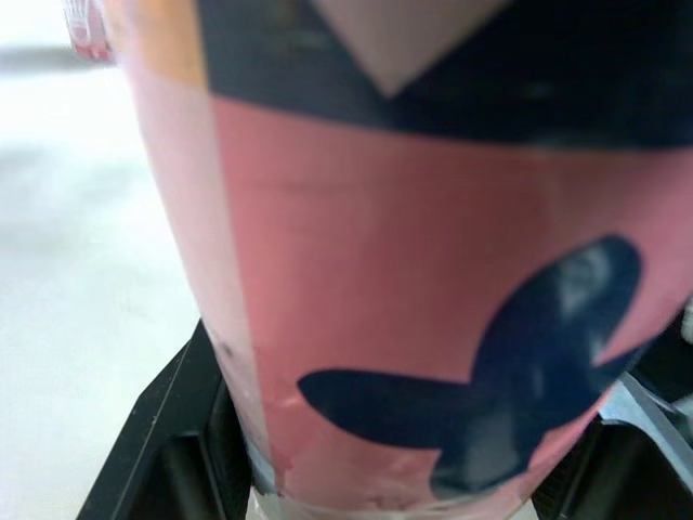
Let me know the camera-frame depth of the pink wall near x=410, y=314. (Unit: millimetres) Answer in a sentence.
Along the camera's viewing axis, the pink wall near x=410, y=314 is 48 millimetres out.

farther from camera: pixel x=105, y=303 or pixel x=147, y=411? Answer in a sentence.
Of pixel x=105, y=303 and pixel x=147, y=411, the more remote from the camera is pixel x=105, y=303.

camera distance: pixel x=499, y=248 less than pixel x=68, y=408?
yes

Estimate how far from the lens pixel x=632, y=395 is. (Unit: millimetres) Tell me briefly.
Pixel x=632, y=395 sits 62 millimetres from the camera.

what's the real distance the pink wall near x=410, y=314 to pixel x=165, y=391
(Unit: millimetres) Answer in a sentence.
Between the pink wall near x=410, y=314 and pixel x=165, y=391, the distance is 39 millimetres.

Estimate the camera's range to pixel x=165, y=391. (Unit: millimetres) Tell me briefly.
Pixel x=165, y=391 is at a depth of 62 millimetres.

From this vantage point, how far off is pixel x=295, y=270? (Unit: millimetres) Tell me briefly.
The camera is separated from pixel x=295, y=270 by 48 millimetres.

